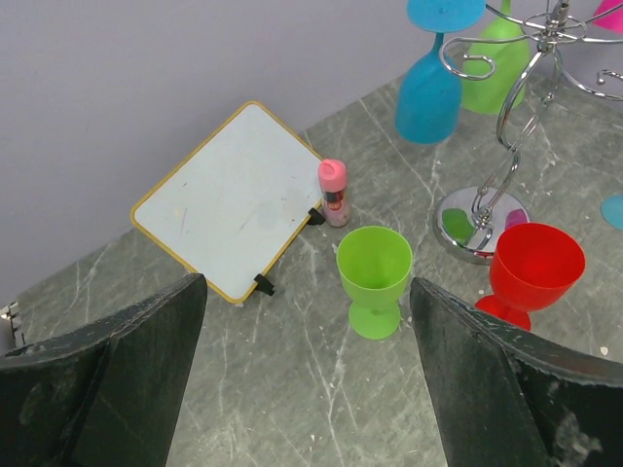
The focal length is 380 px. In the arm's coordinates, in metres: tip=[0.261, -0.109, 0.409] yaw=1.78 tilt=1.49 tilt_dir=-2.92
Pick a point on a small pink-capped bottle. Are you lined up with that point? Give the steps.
Small pink-capped bottle: at (334, 192)
Going straight down, the gripper lands at: (359, 437)
Gap right in the image ≈ -0.014 m
Gap up in the image ≈ 0.319 m
Image right, in the arm's axes = (cos(yaw), sin(yaw)) = (cos(1.78), sin(1.78)) = (-0.208, 0.978)
Image up, in the arm's axes = (-sin(yaw), cos(yaw)) = (-0.978, -0.208)
Move = gap right × image right + gap up × image up = -0.014 × (-0.208, 0.978) + 0.319 × (-0.978, -0.208) = (-0.309, -0.080) m
New position = tip + move = (0.261, -0.109) + (-0.309, -0.080) = (-0.048, -0.189) m
Length of the move = √((-0.309)² + (-0.080)²) = 0.319 m
Lined up (within 0.02 m)? 0.319 ≥ 0.02, so no
